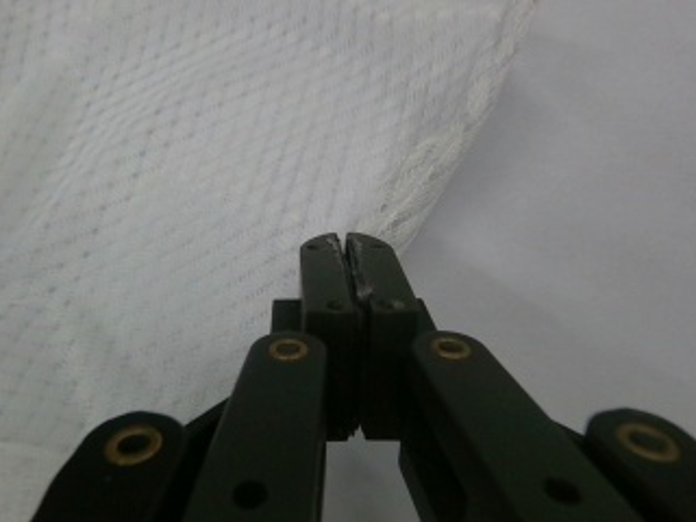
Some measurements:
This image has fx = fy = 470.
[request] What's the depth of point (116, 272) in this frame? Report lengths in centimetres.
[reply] 13.3 centimetres
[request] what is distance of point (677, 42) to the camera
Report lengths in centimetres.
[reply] 13.3 centimetres
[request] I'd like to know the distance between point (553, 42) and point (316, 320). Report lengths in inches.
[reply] 4.5 inches
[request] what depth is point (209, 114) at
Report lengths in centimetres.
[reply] 15.3 centimetres
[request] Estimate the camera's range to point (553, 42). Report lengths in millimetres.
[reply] 138 millimetres
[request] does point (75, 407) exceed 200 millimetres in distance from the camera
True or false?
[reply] false
